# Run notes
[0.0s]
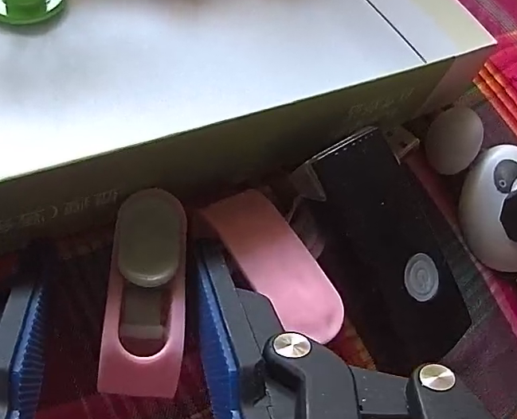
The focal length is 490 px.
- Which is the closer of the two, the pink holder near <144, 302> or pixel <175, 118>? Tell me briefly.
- The pink holder near <144, 302> sits closer.
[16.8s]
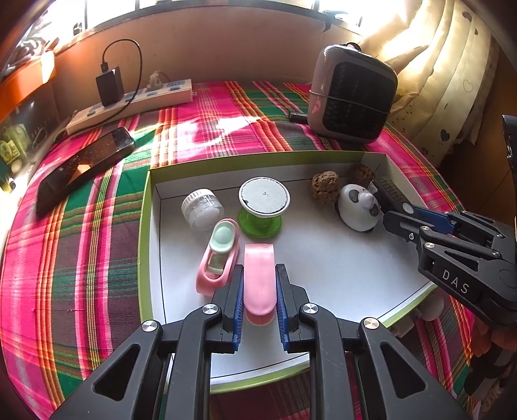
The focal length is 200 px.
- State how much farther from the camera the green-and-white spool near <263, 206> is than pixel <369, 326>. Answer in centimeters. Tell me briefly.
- The green-and-white spool near <263, 206> is 6.2 cm farther back.
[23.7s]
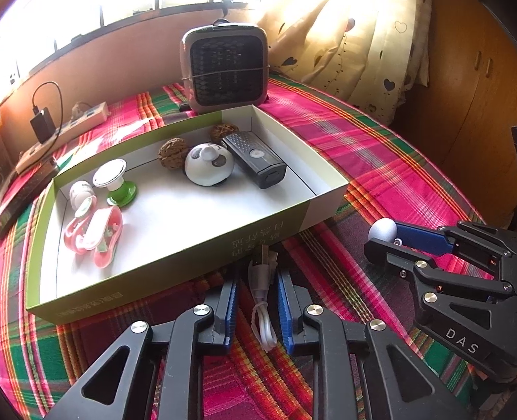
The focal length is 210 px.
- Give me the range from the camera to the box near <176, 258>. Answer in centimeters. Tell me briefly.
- Around 9.5 cm.
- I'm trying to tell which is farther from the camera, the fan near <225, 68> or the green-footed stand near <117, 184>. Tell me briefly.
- The fan.
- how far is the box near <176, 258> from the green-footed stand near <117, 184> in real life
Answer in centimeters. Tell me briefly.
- Around 10.3 cm.
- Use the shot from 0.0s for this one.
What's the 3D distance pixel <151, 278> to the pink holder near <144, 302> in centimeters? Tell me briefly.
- Straight line: 0.6 cm.
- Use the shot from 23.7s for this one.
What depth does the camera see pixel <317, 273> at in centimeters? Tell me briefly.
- Estimated at 12.9 cm.
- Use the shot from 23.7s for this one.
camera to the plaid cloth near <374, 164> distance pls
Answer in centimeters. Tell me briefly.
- It's roughly 21.2 cm from the lens.
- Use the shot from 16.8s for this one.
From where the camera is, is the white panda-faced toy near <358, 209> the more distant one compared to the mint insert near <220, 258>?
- Yes.
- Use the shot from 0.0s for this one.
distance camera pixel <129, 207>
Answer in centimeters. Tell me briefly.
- The camera is 11.3 cm from pixel <129, 207>.
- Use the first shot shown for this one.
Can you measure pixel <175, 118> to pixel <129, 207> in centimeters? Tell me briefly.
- Around 5.2 cm, point to point.
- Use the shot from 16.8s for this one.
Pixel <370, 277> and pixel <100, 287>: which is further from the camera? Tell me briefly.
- That would be pixel <370, 277>.
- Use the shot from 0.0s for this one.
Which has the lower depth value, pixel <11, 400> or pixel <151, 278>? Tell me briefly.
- Pixel <11, 400> sits closer.
